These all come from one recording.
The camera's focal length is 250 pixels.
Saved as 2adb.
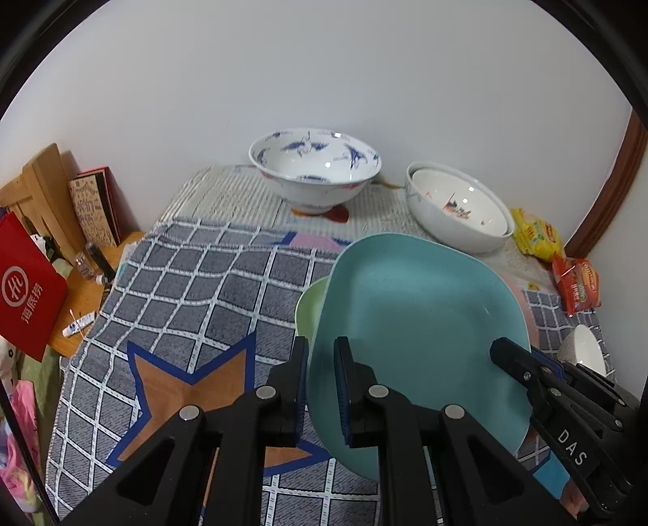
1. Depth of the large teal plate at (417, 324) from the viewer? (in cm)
15.1 centimetres
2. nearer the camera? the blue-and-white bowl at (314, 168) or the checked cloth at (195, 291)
The checked cloth
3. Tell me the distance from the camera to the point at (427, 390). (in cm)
12.9 centimetres
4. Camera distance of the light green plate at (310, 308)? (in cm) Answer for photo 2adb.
23.0 centimetres
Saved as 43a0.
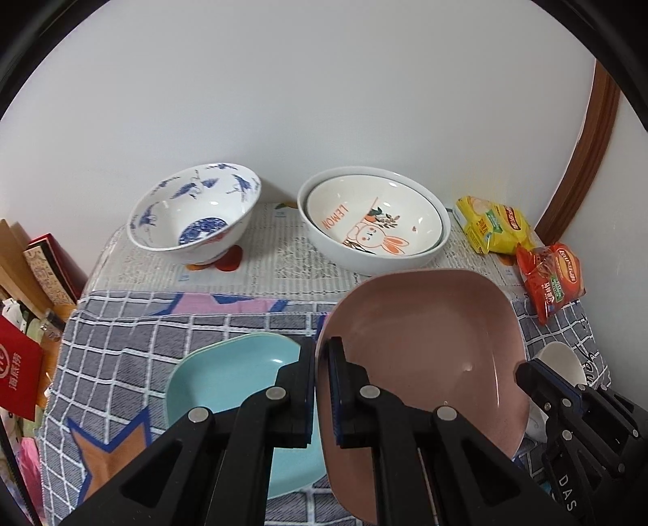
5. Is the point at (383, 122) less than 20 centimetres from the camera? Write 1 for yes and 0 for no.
0
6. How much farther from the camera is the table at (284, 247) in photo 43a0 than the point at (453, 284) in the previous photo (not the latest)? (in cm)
17.1 centimetres
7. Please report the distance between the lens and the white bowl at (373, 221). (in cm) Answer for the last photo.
35.4 centimetres
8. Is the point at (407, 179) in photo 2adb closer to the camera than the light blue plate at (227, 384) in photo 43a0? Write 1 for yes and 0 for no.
0
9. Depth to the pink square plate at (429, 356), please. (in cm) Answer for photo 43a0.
14.4 centimetres
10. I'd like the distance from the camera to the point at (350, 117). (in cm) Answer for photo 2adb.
34.5 centimetres
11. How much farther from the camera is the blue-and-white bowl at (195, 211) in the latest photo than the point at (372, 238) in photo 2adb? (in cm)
17.4 centimetres
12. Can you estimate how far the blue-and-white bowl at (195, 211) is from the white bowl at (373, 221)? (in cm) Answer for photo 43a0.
27.0 centimetres
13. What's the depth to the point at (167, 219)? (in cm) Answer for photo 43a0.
30.9 centimetres
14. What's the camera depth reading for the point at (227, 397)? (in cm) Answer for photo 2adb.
17.9 centimetres
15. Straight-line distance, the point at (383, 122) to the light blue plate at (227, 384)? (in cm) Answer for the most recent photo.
38.8 centimetres
